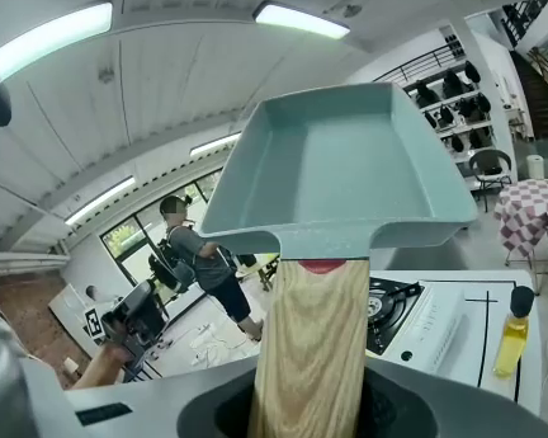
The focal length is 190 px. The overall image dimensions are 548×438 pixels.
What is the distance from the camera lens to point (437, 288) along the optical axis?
13.07 inches

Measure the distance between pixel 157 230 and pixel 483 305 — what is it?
17.850ft

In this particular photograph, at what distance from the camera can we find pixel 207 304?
150.07 inches

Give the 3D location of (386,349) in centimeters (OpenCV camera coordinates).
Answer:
(21.9, 25.6, 28.2)

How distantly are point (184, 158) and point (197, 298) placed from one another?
3.21 m

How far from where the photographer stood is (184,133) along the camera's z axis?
9.701ft

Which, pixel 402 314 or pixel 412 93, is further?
pixel 412 93

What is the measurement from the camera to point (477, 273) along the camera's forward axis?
0.36 metres

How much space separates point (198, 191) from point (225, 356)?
13.455ft

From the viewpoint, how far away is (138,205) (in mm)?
4107

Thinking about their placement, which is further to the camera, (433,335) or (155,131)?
(155,131)

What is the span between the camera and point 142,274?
413.6 centimetres

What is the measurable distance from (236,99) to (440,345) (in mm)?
3756

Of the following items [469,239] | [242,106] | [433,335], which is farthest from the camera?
[242,106]

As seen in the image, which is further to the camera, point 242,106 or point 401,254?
point 242,106

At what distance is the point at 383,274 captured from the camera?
61.0cm

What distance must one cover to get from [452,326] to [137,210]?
17.376 ft

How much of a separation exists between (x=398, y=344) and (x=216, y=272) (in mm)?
1544

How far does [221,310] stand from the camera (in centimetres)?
318.7

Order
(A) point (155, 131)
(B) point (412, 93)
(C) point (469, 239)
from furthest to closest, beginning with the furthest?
(A) point (155, 131), (B) point (412, 93), (C) point (469, 239)

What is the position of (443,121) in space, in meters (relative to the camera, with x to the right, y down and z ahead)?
(2.136, -1.433, 1.902)

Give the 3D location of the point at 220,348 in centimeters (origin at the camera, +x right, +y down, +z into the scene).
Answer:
(-75.5, 161.3, 212.0)

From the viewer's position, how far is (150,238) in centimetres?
442.4
